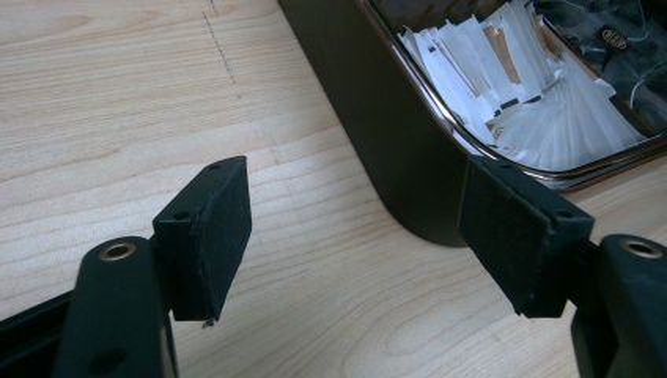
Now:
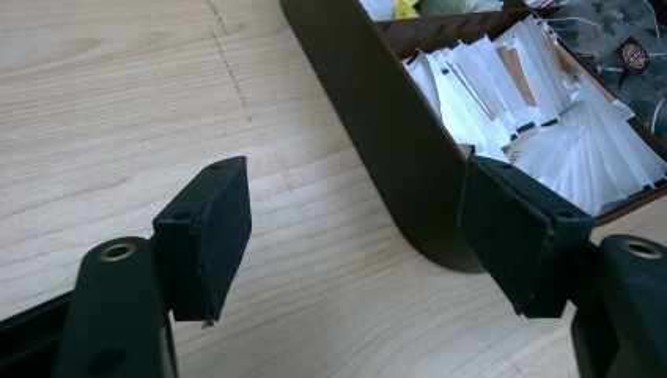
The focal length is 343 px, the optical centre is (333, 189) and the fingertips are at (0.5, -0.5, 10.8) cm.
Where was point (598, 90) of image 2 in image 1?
[581, 69]
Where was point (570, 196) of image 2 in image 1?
[549, 165]
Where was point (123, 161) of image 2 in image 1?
[112, 134]
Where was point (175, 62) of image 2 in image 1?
[166, 40]
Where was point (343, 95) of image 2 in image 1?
[331, 74]
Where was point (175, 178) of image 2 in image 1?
[164, 151]
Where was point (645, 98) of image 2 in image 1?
[627, 78]
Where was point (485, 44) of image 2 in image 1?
[472, 25]
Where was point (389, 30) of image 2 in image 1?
[378, 7]
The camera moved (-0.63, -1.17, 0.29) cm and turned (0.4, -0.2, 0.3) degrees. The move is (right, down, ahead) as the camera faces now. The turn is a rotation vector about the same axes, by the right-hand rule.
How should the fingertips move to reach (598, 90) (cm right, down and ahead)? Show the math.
In image 1: (581, 69)
Lens distortion: small
With the camera's turn undone = (581, 69) rotated by (-0.4, 0.2, -0.3) degrees = (582, 70)
Disparity in y = 70 - 90 = -20 px
Pixels from centre = 70 - 189 = -119 px
Depth = (focal length * move down - pixels from centre * move ahead) / disparity = (343 * (-1.17) - (-119) * 0.29) / (-20) = (-401.31 - (-34.51)) / (-20) = -366.8 / (-20) = 18.3 cm
Right of the camera ~ 14.3 cm
Down from the camera ~ -5.3 cm
Offset = (right, down, depth) - fingertips = (14.3, -5.3, 18.3) - (0.5, -0.5, 10.8) = (13.8, -4.8, 7.5) cm
Between the fingers? no
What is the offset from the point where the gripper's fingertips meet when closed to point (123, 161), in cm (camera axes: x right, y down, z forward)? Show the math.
In image 1: (112, 134)
Lens distortion: small
With the camera's turn undone = (112, 134) rotated by (-0.4, 0.2, -0.3) degrees = (114, 138)
Disparity in y = 138 - 161 = -23 px
Pixels from centre = 138 - 189 = -51 px
Depth = (focal length * move down - pixels from centre * move ahead) / disparity = (343 * (-1.17) - (-51) * 0.29) / (-23) = (-401.31 - (-14.79)) / (-23) = -386.52 / (-23) = 16.8 cm
Right of the camera = (x - centre x) * depth / focal length = (123 - 333) * 16.8 / 343 = -10.3 cm
Down from the camera = (y - centre y) * depth / focal length = (161 - 189) * 16.8 / 343 = -1.4 cm
Offset = (right, down, depth) - fingertips = (-10.3, -1.4, 16.8) - (0.5, -0.5, 10.8) = (-10.8, -0.9, 6.0) cm
Between the fingers? no
